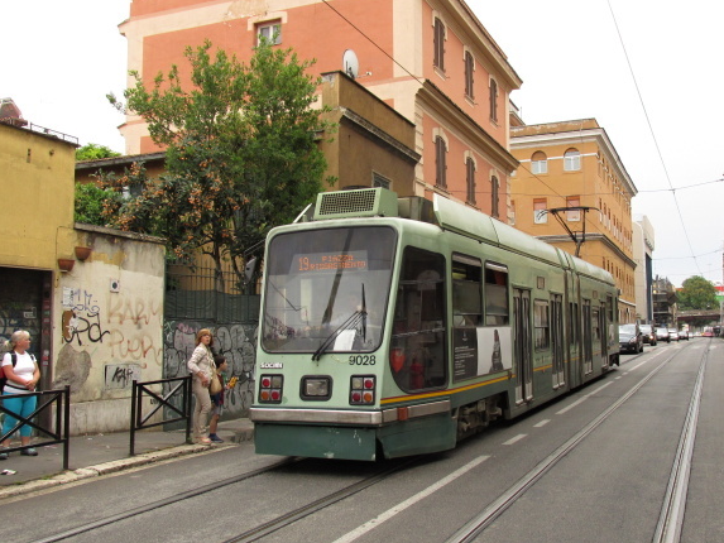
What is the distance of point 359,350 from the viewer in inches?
298

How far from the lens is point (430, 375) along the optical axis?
316 inches

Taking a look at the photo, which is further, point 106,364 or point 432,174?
point 432,174

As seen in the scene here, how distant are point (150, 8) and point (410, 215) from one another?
24401 mm

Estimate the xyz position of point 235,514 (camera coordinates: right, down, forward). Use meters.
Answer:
(-1.10, 2.13, 6.21)

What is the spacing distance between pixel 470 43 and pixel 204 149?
17487mm

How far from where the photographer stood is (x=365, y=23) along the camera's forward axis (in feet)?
80.7

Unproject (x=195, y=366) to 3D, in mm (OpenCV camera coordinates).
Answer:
(-2388, 1371, 10235)

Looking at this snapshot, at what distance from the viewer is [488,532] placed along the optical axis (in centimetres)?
551

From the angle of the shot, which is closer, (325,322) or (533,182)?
(325,322)

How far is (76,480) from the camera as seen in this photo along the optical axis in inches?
316

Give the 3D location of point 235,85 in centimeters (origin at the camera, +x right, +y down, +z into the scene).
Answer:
(-259, -383, 1467)

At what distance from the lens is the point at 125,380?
1161 centimetres

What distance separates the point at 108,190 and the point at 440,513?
1301 centimetres

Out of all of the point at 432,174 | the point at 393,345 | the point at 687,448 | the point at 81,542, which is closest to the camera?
the point at 81,542

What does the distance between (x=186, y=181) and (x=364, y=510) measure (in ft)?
32.6

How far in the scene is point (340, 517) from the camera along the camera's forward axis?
603 cm

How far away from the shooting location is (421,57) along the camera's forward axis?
23.8 m

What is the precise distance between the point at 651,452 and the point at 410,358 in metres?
3.54

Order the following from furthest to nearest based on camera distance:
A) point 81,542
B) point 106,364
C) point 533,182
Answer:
1. point 533,182
2. point 106,364
3. point 81,542

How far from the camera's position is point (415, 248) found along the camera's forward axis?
7.97 m

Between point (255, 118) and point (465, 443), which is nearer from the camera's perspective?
point (465, 443)

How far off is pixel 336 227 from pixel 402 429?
7.87 ft
